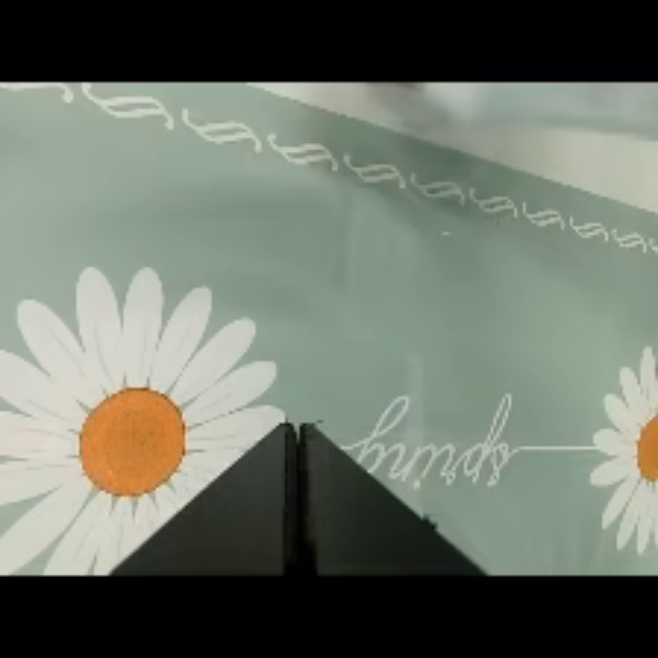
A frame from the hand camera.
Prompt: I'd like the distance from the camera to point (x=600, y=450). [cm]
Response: about 38.2 centimeters

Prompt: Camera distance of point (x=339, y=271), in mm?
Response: about 286 millimeters

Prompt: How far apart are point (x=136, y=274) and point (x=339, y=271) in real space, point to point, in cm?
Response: about 8.4 centimeters

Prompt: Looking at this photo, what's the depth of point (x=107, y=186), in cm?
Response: about 23.5 centimeters

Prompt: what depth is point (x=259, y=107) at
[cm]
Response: about 26.3 centimeters

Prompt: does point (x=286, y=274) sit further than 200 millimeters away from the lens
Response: yes

